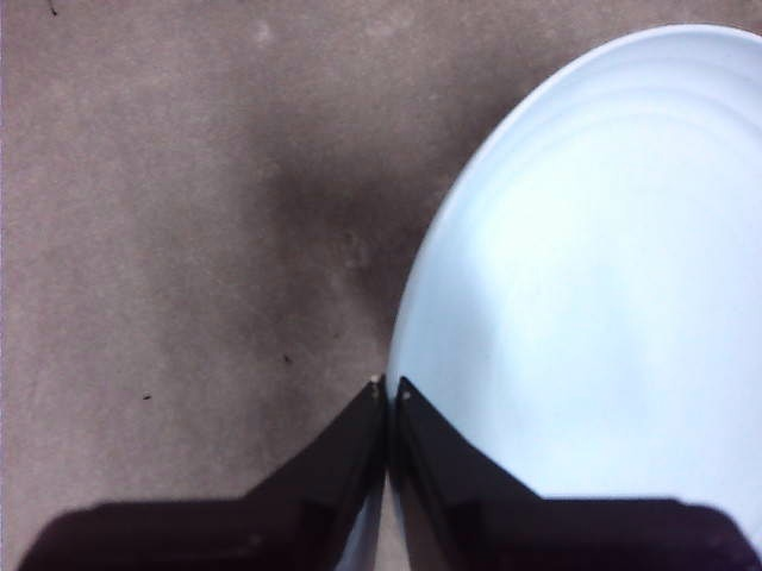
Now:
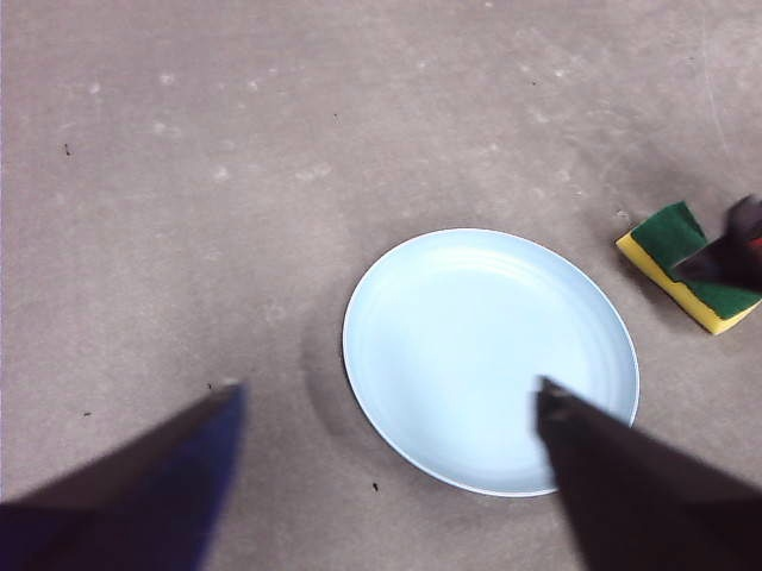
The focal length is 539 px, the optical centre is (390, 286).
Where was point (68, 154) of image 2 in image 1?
[56, 15]
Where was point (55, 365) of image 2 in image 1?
[100, 335]
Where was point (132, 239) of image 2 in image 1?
[161, 149]
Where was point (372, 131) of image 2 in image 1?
out of view
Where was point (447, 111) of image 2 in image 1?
out of view
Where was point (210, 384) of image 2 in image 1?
[286, 357]
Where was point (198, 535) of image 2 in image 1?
on the gripper
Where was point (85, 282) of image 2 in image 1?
[113, 217]
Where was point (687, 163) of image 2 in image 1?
out of view
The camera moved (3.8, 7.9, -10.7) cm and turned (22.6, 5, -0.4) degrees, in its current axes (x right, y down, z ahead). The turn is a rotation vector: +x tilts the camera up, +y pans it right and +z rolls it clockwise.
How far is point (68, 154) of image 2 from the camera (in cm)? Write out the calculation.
Same point in image 1: (56, 15)
Lens distortion: small
Without the rotation = (56, 15) rotated by (-22.6, -5, 0.4) degrees = (30, 238)
Disparity in y = 238 - 154 = 84 px
Pixels from centre = 238 - 286 = -48 px
Depth = (focal length * move down - pixels from centre * move ahead) / disparity = (539 * 7.9 - (-48) * (-10.7)) / 84 = (4258.1 - 513.6) / 84 = 3744.5 / 84 = 44.6 cm
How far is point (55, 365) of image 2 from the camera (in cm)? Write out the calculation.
Same point in image 1: (100, 335)
Lens distortion: small
Without the rotation = (100, 335) rotated by (-22.6, -5, 0.4) degrees = (-9, 578)
Disparity in y = 578 - 365 = 213 px
Pixels from centre = 578 - 286 = 292 px
Depth = (focal length * move down - pixels from centre * move ahead) / disparity = (539 * 7.9 - 292 * (-10.7)) / 213 = (4258.1 - (-3124.4)) / 213 = 7382.5 / 213 = 34.7 cm
